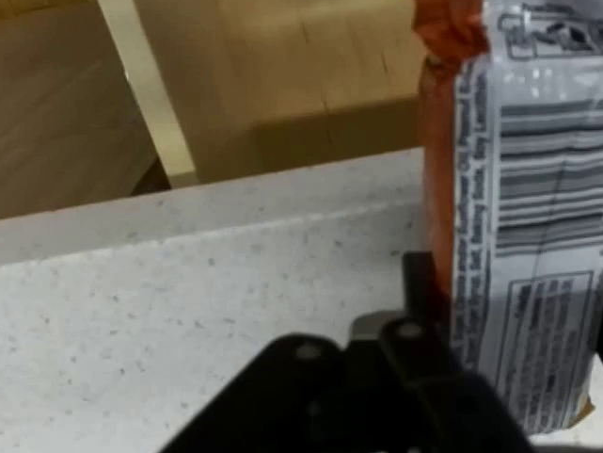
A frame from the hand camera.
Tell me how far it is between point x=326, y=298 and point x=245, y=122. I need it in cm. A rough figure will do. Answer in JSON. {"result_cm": 15}
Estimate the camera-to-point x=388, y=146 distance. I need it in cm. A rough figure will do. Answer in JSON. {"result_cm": 36}
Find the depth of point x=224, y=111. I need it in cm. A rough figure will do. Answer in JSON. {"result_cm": 32}
